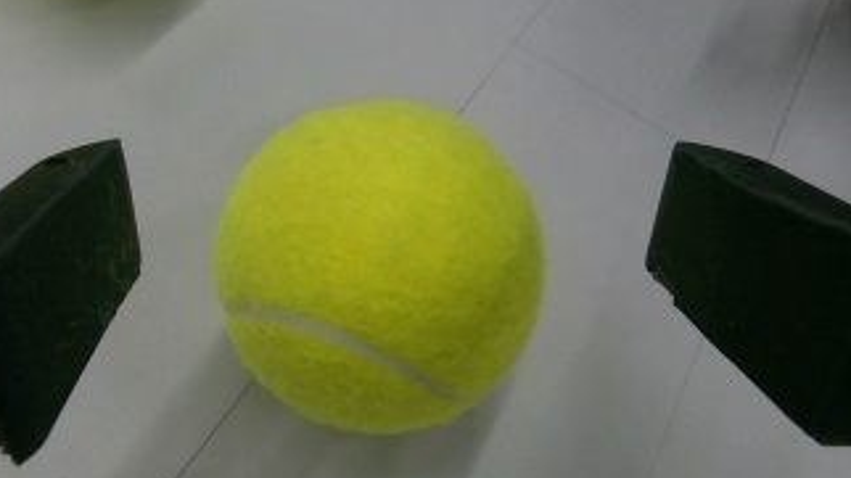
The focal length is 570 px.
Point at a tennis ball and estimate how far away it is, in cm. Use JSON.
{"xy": [379, 260], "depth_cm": 8.8}
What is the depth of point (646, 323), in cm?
15.7
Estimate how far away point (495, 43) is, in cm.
19.9
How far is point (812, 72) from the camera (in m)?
0.21
